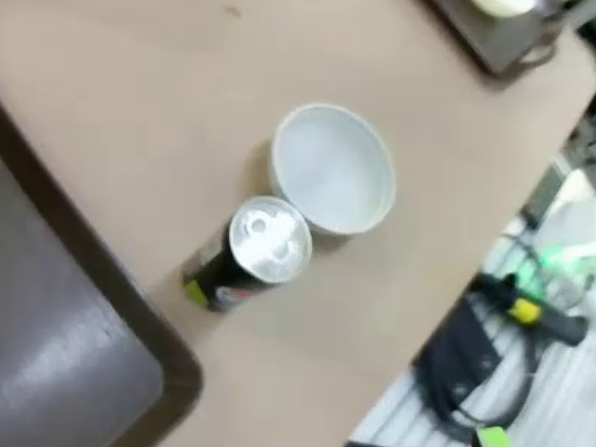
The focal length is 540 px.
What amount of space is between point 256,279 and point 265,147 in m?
0.19

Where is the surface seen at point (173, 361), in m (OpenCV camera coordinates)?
(-0.089, 0.099, 0.369)

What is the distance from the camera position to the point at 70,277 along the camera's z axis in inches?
14.14

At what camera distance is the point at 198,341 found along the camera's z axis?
1.289ft

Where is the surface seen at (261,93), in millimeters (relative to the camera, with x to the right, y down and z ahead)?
(-33, -118, 479)

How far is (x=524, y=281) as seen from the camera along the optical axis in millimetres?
763

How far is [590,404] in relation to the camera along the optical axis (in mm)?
789

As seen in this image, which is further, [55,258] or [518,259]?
[518,259]

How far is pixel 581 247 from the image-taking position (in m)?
0.80

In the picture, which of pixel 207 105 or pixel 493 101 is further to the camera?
pixel 493 101

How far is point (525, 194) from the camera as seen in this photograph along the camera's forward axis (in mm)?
615

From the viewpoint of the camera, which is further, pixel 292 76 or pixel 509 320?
pixel 509 320

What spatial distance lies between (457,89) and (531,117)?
0.444 ft

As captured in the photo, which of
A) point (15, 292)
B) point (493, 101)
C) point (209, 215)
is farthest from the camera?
point (493, 101)

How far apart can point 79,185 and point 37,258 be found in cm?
6.4

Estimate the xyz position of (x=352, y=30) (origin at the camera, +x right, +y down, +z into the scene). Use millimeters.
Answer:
(60, -211, 558)

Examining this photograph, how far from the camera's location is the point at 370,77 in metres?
0.55

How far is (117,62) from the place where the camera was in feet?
1.38

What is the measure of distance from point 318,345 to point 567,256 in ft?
1.85

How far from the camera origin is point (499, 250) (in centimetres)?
77.4

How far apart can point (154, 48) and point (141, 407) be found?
29.7 cm

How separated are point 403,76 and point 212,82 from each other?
22.6 cm

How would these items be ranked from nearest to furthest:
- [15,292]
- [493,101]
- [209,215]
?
[15,292], [209,215], [493,101]
